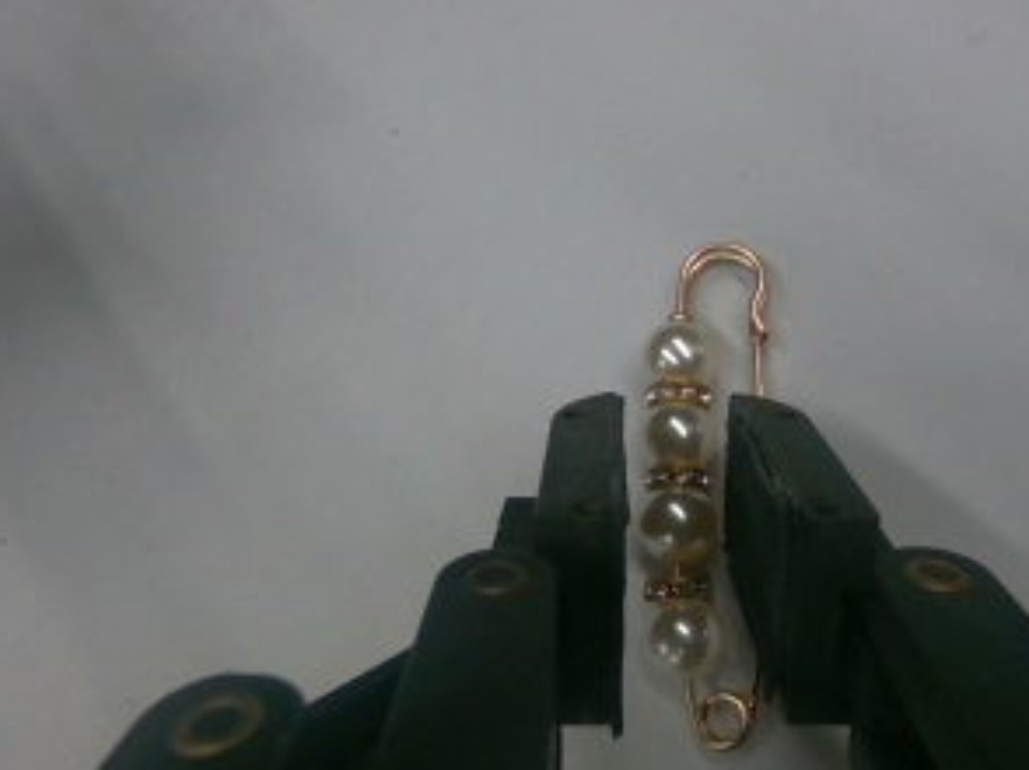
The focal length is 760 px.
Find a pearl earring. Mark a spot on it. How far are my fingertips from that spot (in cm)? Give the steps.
Where the fingertips would meet: pixel (667, 456), depth ~ 11.2 cm
Pearl earring: pixel (677, 533), depth ~ 9.1 cm
Forward = object depth - fingertip depth = 9.1 - 11.2 = -2.1 cm
Right of the fingertips ~ -0.1 cm
Down from the fingertips ~ 0.8 cm
Distance = sqrt(forward**2 + right**2 + down**2) = sqrt((-2.1)**2 + (-0.1)**2 + 0.8**2) = 2.2 cm
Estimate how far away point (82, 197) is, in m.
0.171
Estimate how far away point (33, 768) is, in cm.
13.6
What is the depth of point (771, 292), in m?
0.122
